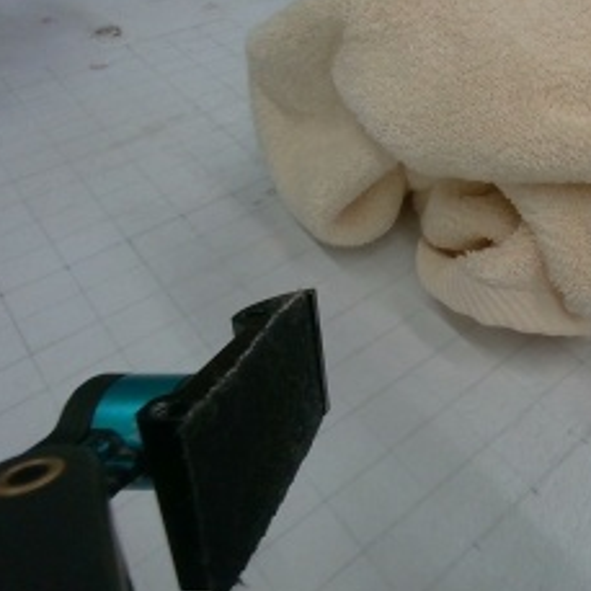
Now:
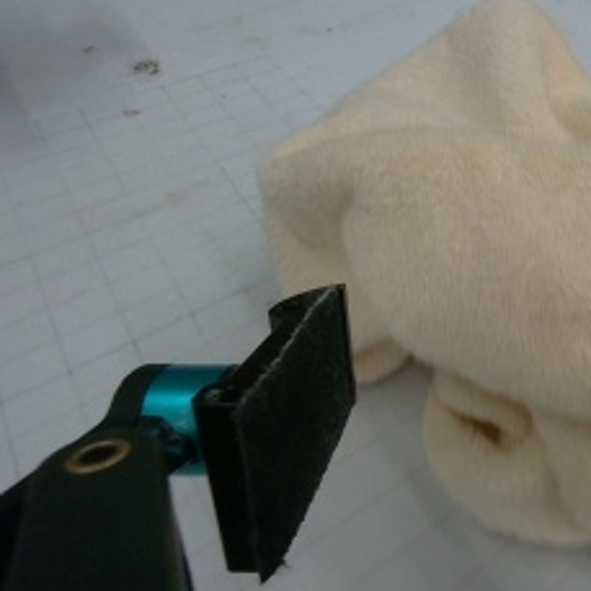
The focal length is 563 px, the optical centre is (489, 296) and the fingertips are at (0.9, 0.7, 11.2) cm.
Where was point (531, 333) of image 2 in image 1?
[511, 106]
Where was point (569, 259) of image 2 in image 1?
[537, 45]
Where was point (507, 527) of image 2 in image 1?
[504, 321]
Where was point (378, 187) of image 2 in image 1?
[365, 14]
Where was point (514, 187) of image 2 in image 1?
out of view
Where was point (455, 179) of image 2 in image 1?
out of view
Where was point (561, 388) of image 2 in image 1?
[541, 146]
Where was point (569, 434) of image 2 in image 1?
[550, 204]
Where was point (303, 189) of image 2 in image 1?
[294, 38]
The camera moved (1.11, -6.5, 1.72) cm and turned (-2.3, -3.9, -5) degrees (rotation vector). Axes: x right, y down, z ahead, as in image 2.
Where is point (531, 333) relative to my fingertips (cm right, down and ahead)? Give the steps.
Same point in image 1: (511, 106)
Lens distortion: small
With the camera's turn undone = (511, 106) rotated by (2.3, 3.9, 5) degrees = (568, 84)
Shift in y = 84 - 333 = -249 px
Pixels from centre = 84 - 296 = -212 px
Depth = (focal length * move down - pixels from centre * move ahead) / shift = (563 * (-6.5) - (-212) * 1.72) / (-249) = (-3659.5 - (-364.64)) / (-249) = -3294.86 / (-249) = 13.2 cm
Right of the camera = (x - centre x) * depth / focal length = (531 - 489) * 13.2 / 563 = 1.0 cm
Down from the camera = (y - centre y) * depth / focal length = (333 - 296) * 13.2 / 563 = 0.9 cm
From the fingertips = (right, down, depth) - fingertips = (1.0, 0.9, 13.2) - (0.9, 0.7, 11.2) = (0.1, 0.2, 2.0) cm
Would the fingertips close on that exact spot? no
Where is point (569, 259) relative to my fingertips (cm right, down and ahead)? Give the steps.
Same point in image 1: (537, 45)
Lens distortion: small
With the camera's turn undone = (537, 45) rotated by (2.3, 3.9, 5) degrees = (601, 22)
Shift in y = 22 - 259 = -237 px
Pixels from centre = 22 - 296 = -274 px
Depth = (focal length * move down - pixels from centre * move ahead) / shift = (563 * (-6.5) - (-274) * 1.72) / (-237) = (-3659.5 - (-471.28)) / (-237) = -3188.22 / (-237) = 13.5 cm
Right of the camera = (x - centre x) * depth / focal length = (569 - 489) * 13.5 / 563 = 1.9 cm
Down from the camera = (y - centre y) * depth / focal length = (259 - 296) * 13.5 / 563 = -0.9 cm
From the fingertips = (right, down, depth) - fingertips = (1.9, -0.9, 13.5) - (0.9, 0.7, 11.2) = (1.0, -1.6, 2.3) cm
Would the fingertips close on that exact spot? no
